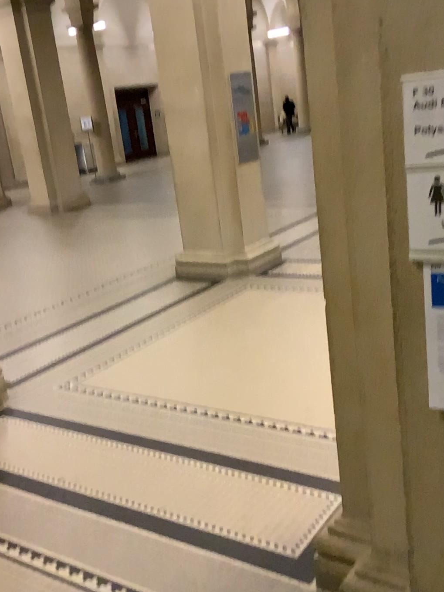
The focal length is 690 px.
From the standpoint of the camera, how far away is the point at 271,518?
314 centimetres

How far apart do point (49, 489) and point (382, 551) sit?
1.73 m

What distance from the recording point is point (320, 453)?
3.60 metres

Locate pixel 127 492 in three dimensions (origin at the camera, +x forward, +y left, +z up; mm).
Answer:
(3349, 459, -953)

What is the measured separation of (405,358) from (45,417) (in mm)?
2823

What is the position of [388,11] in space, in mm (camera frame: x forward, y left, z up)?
(1754, -420, 716)

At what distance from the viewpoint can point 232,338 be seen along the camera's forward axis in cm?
491

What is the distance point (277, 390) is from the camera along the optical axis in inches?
165

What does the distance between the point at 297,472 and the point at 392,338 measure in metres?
1.50

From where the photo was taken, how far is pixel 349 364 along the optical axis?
2213 millimetres

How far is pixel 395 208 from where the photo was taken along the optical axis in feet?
6.03

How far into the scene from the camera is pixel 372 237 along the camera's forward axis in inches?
80.3

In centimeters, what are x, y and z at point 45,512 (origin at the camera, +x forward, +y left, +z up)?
(328, 84, -103)

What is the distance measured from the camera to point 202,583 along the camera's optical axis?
268 cm

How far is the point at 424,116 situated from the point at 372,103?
0.75 ft

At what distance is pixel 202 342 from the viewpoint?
490 cm

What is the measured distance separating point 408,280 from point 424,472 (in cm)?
57
